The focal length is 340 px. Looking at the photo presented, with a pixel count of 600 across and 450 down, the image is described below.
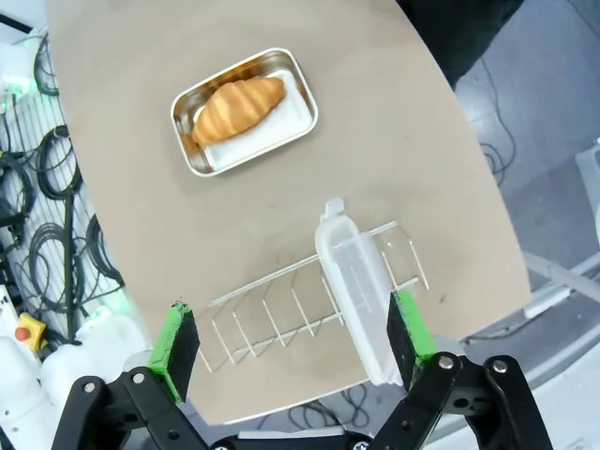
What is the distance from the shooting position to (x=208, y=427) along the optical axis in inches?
60.99

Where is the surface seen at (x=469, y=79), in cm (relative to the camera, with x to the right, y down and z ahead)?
(70.1, -63.3, 119.9)

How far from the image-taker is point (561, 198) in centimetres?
119.8

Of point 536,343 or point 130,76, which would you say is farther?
point 536,343

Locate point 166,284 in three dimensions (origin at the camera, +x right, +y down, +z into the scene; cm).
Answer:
(-21.6, 8.5, 51.8)

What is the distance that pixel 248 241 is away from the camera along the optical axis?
490 millimetres

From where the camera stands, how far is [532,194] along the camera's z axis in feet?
4.002

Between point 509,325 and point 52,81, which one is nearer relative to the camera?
point 52,81

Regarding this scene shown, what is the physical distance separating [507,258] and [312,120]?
1.149ft

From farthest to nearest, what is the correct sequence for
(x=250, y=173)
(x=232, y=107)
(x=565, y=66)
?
(x=565, y=66) → (x=250, y=173) → (x=232, y=107)

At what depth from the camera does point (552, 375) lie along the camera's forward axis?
4.015ft

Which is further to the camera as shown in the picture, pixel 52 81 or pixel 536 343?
pixel 536 343

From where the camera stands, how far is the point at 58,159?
2.228 ft

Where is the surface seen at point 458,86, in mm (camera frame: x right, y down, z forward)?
(650, -595, 1209)

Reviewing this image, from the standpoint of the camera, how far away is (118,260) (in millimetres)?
528

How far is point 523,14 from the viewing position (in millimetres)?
1108

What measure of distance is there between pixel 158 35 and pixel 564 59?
1.689 m

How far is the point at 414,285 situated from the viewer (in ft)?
1.523

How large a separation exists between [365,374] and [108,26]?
2.493ft

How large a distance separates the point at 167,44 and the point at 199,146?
0.197 metres

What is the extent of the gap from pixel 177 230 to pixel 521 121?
140.3cm

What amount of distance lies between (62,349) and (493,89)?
1.654 meters

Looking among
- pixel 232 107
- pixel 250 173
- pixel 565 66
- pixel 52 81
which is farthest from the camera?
pixel 565 66
